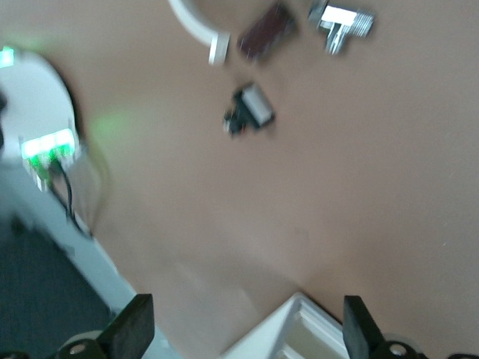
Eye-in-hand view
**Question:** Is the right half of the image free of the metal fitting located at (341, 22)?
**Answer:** no

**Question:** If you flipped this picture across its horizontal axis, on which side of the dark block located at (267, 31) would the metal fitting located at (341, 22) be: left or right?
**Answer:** right

